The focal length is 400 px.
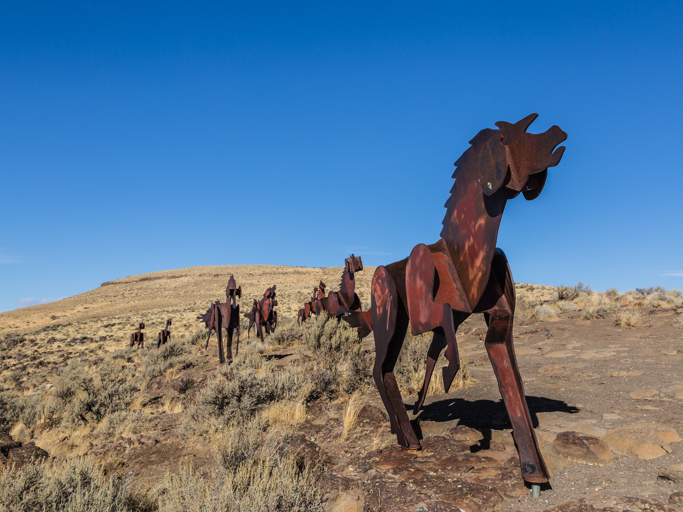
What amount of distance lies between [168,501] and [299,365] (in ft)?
20.3

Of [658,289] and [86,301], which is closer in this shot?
[658,289]

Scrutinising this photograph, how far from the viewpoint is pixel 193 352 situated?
1776 cm

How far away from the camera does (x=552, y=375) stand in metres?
7.58

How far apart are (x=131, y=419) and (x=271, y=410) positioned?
12.1 feet

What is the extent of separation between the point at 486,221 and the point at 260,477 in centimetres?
305

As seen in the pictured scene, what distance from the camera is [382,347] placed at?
4605 mm

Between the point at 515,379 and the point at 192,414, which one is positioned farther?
the point at 192,414

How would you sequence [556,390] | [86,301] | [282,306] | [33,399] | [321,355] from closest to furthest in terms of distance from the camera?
1. [556,390]
2. [321,355]
3. [33,399]
4. [282,306]
5. [86,301]

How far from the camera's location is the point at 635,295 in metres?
22.4

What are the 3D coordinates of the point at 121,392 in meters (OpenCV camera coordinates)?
(-5.54, 3.45, 9.95)

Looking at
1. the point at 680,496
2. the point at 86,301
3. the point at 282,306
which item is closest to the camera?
the point at 680,496

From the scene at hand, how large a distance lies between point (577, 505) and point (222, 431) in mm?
4989

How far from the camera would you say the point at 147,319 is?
40642 mm

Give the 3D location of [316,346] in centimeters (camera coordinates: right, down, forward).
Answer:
(-66, 231, 1031)

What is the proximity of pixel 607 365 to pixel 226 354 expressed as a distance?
38.1 ft

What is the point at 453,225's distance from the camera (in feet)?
12.6

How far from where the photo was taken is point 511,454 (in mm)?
4138

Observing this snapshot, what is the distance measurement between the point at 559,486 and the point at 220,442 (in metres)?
3.75

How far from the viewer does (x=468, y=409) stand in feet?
19.4

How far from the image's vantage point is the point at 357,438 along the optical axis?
519cm

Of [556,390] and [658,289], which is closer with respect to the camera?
[556,390]

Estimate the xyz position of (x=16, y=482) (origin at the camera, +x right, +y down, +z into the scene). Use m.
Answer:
(-2.92, 2.04, 3.51)
